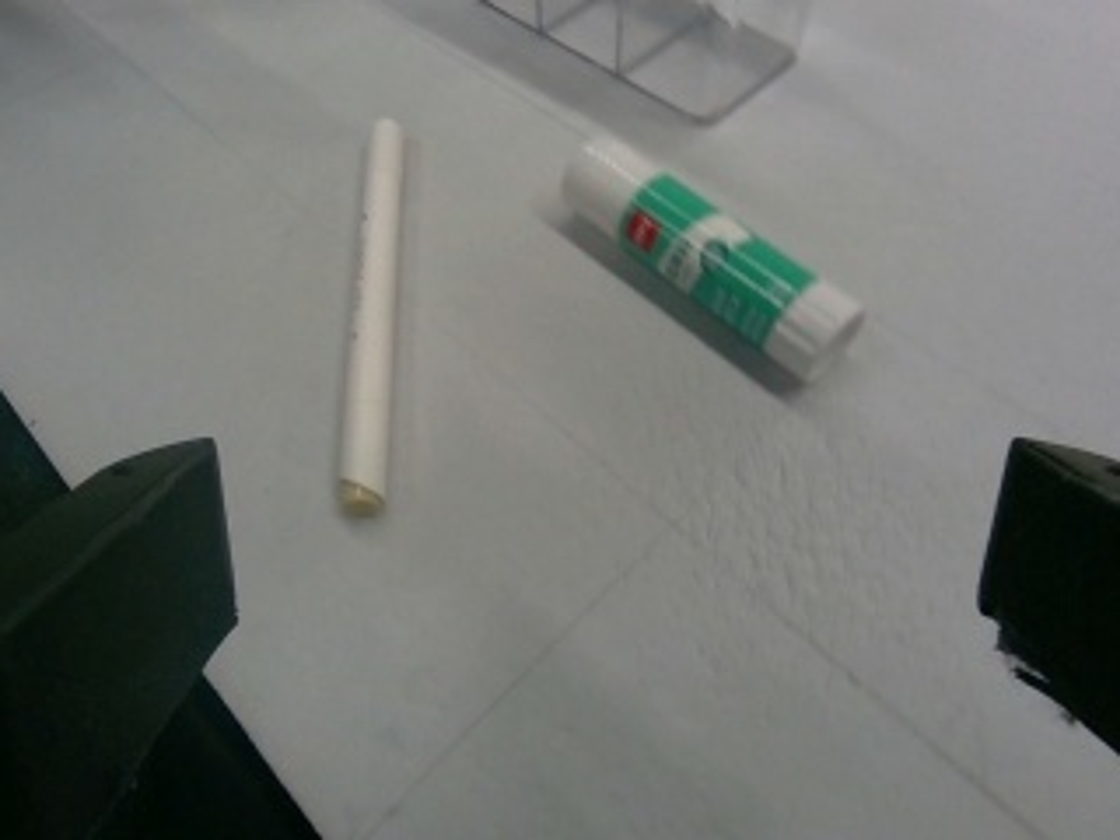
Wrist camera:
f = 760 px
<question>For someone standing across from the camera and looking straight back at it, is the green-and-white glue stick at pixel (775, 302) to the right or left of the white stick at pixel (372, 341)?</question>
<answer>left</answer>
<question>Looking from the camera, should the label 'the white stick at pixel (372, 341) is on the right of the green-and-white glue stick at pixel (775, 302)' be rejected?</question>
<answer>yes</answer>
